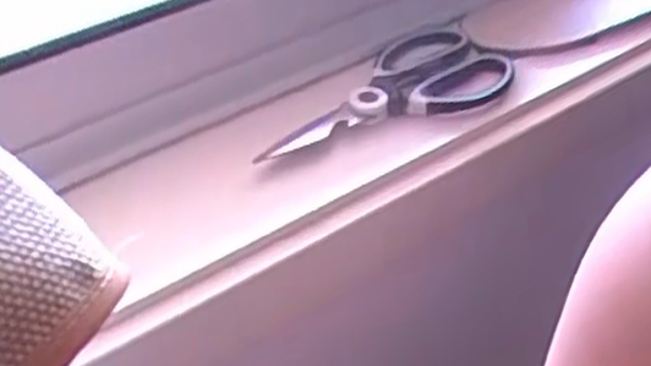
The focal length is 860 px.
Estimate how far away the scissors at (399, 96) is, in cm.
54.9
